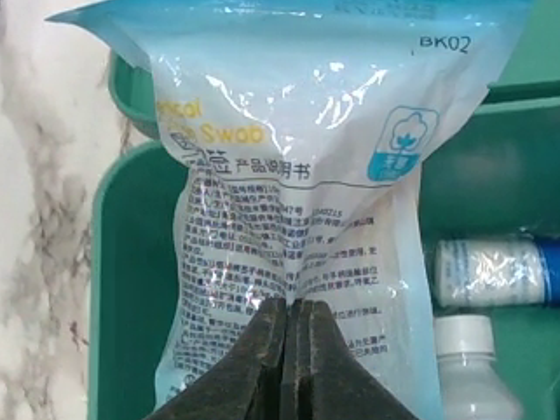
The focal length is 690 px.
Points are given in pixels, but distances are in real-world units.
Query: I'd like to know the distance between pixel (211, 126) and pixel (491, 79). Tell me briefly.
Result: Approximately 5.6 cm.
Query: Say the depth of pixel (211, 126). Tell me briefly.
Result: It's about 13.5 cm away.
Query: Checking: how far is pixel (342, 21) from pixel (56, 98)? Tell me briefly.
Result: Around 29.5 cm, point to point.
Query: please estimate depth for pixel (485, 39)
Tell me briefly.
Result: The camera is 12.9 cm from pixel (485, 39).
Query: From this vantage point, how far off is pixel (224, 16)? Tell me briefly.
Result: Depth: 13.2 cm.
Query: Please compare pixel (342, 21) and pixel (464, 145) and say which is nearer to the camera. Tell me briefly.
Result: Pixel (342, 21).
Query: How much farther away does pixel (56, 98) sit than pixel (491, 79)? Tell me briefly.
Result: Around 25.5 cm, I think.
